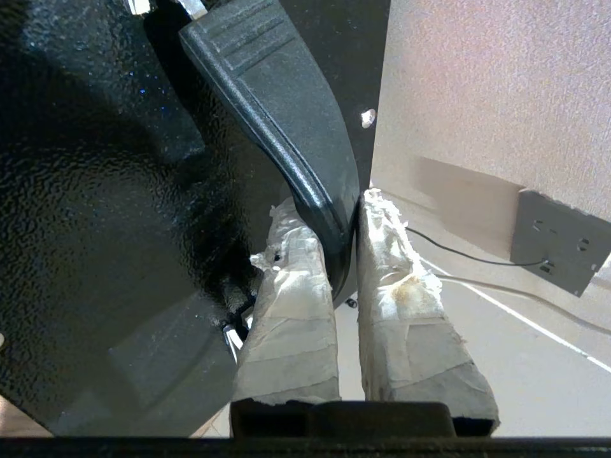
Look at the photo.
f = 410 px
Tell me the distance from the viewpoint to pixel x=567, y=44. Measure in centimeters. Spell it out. Twenty-five centimetres
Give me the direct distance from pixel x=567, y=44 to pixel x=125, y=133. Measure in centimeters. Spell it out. Twenty-seven centimetres
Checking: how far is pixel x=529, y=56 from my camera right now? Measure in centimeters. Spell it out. Twenty-seven centimetres
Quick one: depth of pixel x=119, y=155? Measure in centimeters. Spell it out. Ten centimetres
